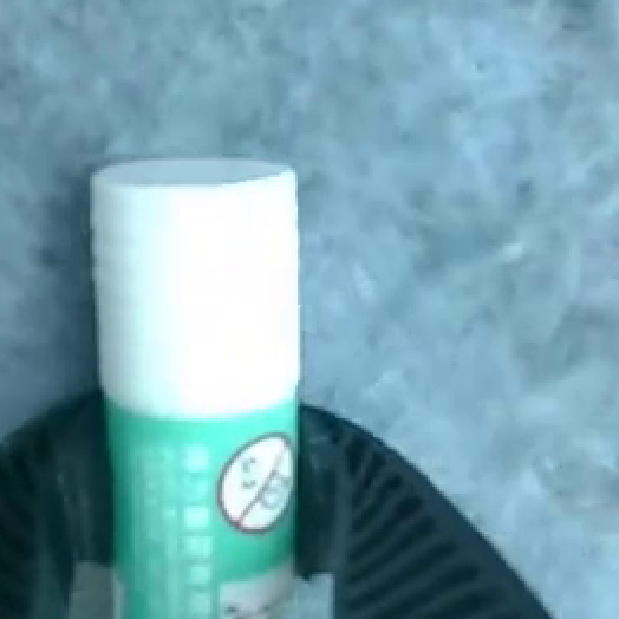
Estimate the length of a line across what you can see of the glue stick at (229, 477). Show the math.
Real size ≈ 1.8 cm
Opposite edges: (117, 480), (294, 476)
Size in pixels = √((294 − 117)² + (480 − 476)²) = 177 px
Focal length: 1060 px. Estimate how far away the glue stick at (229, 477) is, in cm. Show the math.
Depth = focal length × real size / size in pixels = 1060 × 1.8 / 177 = 10.8 cm
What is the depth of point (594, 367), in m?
0.117
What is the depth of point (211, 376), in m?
0.101
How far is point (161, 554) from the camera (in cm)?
10.5
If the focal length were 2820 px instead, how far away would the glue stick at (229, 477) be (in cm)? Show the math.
Depth = focal length × real size / size in pixels = 2820 × 1.8 / 177 = 28.7 cm
